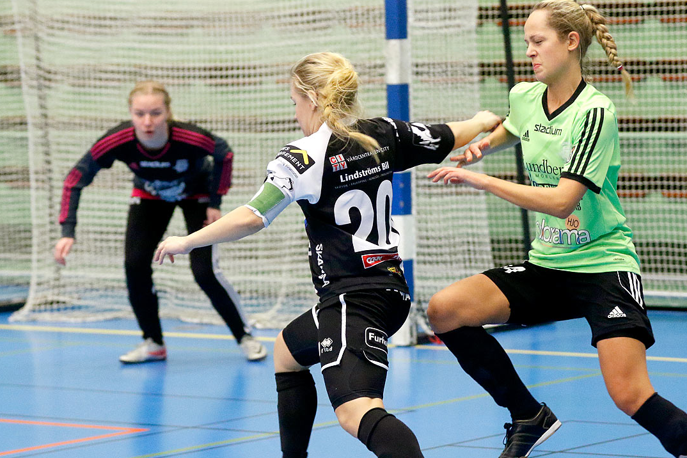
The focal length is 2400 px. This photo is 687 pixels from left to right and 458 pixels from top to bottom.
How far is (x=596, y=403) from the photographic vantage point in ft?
37.6

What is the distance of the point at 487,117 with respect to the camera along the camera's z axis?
8385 mm

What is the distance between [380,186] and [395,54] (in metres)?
7.61

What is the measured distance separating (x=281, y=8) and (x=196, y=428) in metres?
7.55

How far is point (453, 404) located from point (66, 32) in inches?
322

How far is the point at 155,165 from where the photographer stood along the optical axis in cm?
1380

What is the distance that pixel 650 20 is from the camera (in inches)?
757

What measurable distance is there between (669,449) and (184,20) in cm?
1193

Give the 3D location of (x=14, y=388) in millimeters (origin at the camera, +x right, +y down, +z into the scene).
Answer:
(-1759, 853, 12833)

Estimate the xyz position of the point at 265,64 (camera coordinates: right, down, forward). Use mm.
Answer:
(-588, -1242, 18198)

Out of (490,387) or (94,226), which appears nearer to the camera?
(490,387)

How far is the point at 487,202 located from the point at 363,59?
8.02 feet

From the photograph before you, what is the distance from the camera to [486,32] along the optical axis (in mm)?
20204

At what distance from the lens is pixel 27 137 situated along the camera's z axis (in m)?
20.6

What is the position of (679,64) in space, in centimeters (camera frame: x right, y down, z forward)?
(268, -131, 1914)

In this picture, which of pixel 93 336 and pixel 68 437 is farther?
pixel 93 336

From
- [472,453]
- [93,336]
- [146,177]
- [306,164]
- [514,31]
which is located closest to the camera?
[306,164]

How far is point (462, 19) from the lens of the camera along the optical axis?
16.3m

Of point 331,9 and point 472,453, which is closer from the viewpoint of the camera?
point 472,453

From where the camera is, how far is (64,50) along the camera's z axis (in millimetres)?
18934

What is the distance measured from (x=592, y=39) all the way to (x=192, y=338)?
9.03 m

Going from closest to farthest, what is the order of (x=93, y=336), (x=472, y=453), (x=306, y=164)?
(x=306, y=164), (x=472, y=453), (x=93, y=336)

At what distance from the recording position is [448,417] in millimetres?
10914
